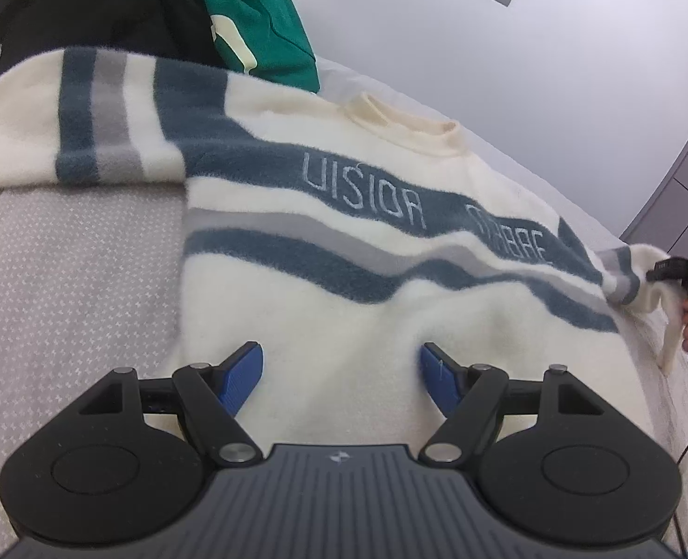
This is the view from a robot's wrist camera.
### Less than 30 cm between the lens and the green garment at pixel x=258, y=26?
no

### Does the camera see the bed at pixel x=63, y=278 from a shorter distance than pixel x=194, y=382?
no

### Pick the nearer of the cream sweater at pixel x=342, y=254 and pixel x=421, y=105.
cream sweater at pixel x=342, y=254

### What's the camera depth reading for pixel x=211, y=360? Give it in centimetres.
14.4

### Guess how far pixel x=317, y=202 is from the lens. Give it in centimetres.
27.1

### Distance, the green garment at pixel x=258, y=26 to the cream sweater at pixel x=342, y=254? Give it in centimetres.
35.5

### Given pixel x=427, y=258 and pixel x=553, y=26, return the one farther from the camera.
pixel x=553, y=26

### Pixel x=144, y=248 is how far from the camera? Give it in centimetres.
20.5

